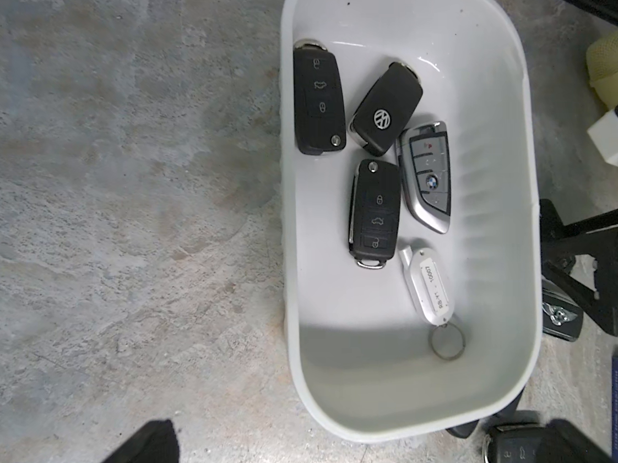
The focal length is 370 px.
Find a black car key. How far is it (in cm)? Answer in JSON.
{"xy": [318, 86], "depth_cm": 23.6}
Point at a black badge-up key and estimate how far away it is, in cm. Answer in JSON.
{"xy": [388, 104], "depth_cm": 25.6}
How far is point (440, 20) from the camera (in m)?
0.249
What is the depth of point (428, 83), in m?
0.284
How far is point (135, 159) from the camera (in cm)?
21.1
